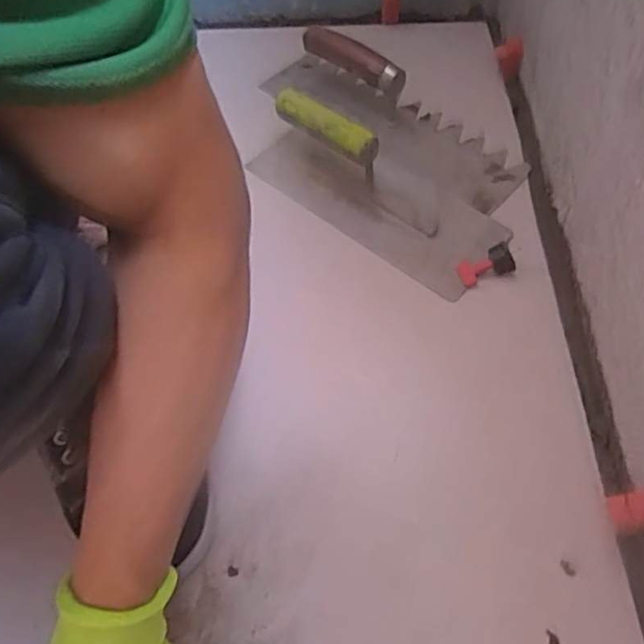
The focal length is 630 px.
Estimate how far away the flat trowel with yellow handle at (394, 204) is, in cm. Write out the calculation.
Edges: (274, 141), (491, 272)
Actual size ≈ 25.1 cm
Size in pixels = √((491 − 274)² + (272 − 141)²) = 253 px
Distance from the camera = focal length × actual size / size in pixels = 630 × 25.1 / 253 = 62.5 cm
